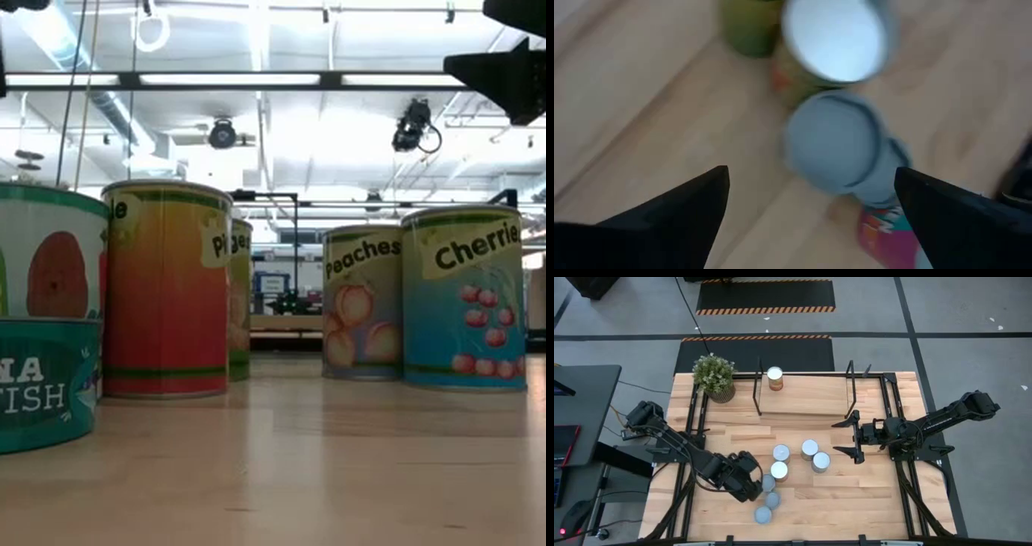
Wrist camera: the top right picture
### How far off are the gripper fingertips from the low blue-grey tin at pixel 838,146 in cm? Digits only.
6.0

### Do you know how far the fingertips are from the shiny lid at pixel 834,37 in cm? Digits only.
9.0

